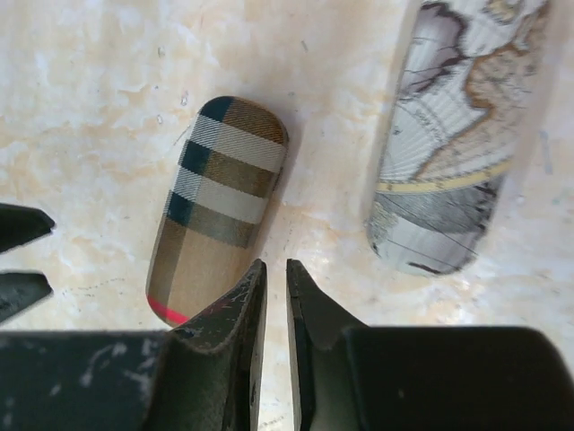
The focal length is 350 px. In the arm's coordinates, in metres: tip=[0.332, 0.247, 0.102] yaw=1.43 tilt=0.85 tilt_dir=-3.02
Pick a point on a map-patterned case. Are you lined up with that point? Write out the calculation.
Map-patterned case: at (475, 51)
Spot straight below the gripper: (317, 241)
Error right in the picture ~ 0.082 m
Error up in the picture ~ 0.097 m
Picture right, in the arm's axes = (cos(yaw), sin(yaw)) = (cos(1.43), sin(1.43)) = (0.140, 0.990)
Picture up, in the arm's axes = (-sin(yaw), cos(yaw)) = (-0.990, 0.140)
Move = error right * picture right + error up * picture up = 0.082 * (0.140, 0.990) + 0.097 * (-0.990, 0.140) = (-0.085, 0.095) m
New position = tip + move = (0.332, 0.247) + (-0.085, 0.095) = (0.247, 0.342) m
Length of the move = sqrt((-0.085)**2 + 0.095**2) = 0.127 m
Lined up (within 0.02 m)? 0.127 >= 0.02, so no
